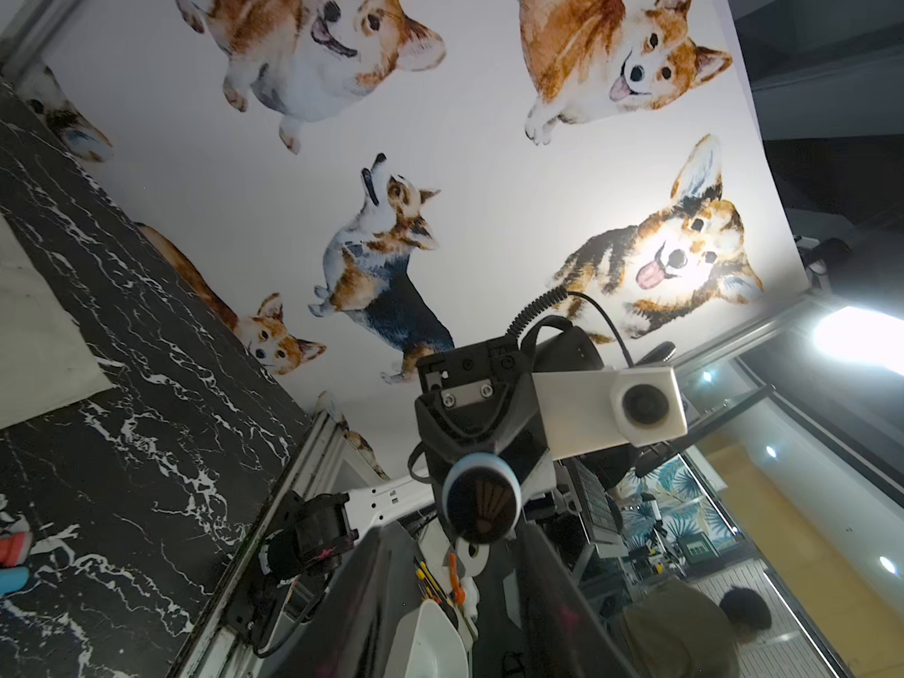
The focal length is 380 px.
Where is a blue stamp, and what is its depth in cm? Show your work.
Pixel: (481, 498)
Edge pixels: (444, 519), (516, 478)
Span in the image = √((516 − 444)² + (519 − 478)²) = 83 px
True span ≈ 3.1 cm
Depth = focal length × true span ÷ span in the image = 380 × 3.1 ÷ 83 = 14.2 cm
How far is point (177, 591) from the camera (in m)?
0.434
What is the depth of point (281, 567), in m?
0.501
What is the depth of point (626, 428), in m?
0.207
